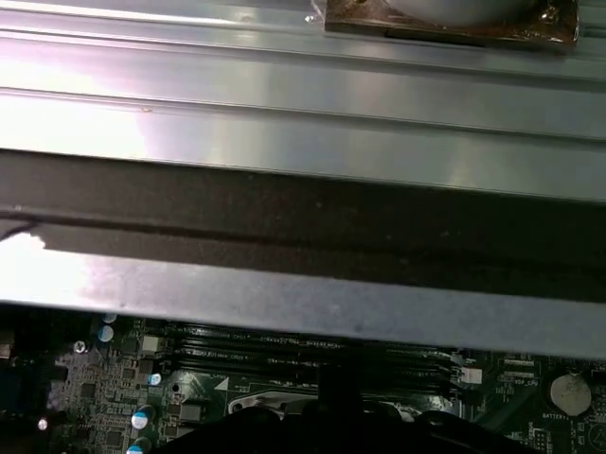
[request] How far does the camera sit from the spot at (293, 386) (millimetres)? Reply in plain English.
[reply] It's 184 mm away.
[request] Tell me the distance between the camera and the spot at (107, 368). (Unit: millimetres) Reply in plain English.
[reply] 185 mm, roughly.
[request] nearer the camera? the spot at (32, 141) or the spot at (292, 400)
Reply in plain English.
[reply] The spot at (292, 400) is nearer the lens.
